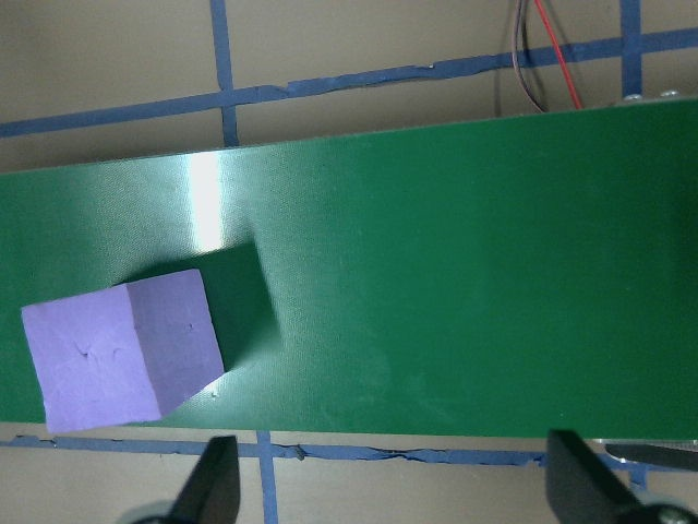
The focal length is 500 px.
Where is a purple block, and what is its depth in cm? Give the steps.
Pixel: (121, 349)
Edge pixels: (110, 288), (141, 421)
Size in pixels = √((141 − 110)² + (421 − 288)²) = 137 px
Actual size ≈ 6.0 cm
Depth = focal length × actual size / size in pixels = 500 × 6.0 / 137 = 21.9 cm
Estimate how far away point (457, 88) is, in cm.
29.5
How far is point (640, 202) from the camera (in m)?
0.216
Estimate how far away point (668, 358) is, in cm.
22.2
